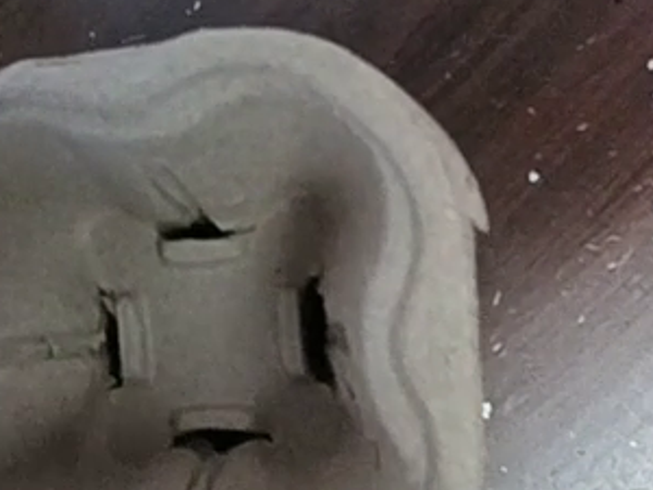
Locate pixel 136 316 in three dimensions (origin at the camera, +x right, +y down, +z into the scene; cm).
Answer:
(-4.1, 1.6, 15.3)

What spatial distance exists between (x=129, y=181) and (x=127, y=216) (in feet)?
0.07

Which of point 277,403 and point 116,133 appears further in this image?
point 277,403

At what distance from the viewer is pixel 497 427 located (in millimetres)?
214

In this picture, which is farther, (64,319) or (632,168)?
(632,168)

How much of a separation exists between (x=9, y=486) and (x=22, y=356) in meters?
0.03

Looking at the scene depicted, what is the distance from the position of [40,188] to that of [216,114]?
0.142ft

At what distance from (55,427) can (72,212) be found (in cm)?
4.5

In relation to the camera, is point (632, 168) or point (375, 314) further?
point (632, 168)

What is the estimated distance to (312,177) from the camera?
0.433ft

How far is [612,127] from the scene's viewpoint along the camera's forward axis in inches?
8.43

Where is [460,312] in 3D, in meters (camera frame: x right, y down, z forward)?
(0.020, 0.010, 0.107)

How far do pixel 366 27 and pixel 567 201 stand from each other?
0.08 m

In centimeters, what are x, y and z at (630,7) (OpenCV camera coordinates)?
(9.9, -7.6, 21.5)

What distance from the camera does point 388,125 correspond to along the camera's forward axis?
0.11 m

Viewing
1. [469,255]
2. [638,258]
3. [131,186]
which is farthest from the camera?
[638,258]

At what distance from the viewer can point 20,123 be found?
12.0cm

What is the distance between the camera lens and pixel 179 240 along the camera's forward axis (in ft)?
0.50

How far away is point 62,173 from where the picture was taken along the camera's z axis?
0.13 meters

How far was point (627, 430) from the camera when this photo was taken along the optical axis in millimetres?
208

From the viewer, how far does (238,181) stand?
136mm

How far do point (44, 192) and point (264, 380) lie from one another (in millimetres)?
59

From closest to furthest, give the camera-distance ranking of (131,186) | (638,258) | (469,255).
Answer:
(469,255) < (131,186) < (638,258)
